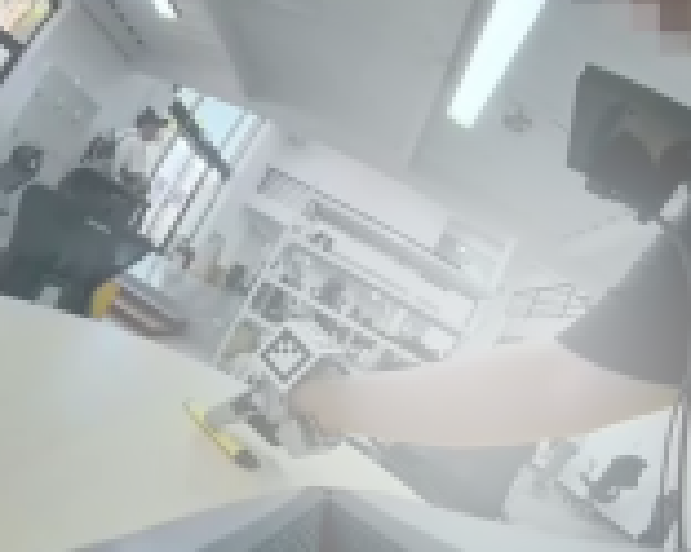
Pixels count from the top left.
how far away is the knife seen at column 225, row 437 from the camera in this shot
0.44 m
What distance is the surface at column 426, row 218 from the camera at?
5.47 m
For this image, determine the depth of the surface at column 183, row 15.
2.90 m
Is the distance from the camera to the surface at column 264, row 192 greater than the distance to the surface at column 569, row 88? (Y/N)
Y
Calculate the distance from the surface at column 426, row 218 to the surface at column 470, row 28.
3.77 m
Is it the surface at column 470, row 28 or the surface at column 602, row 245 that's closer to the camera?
the surface at column 470, row 28
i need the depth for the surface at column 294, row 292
2.98 m
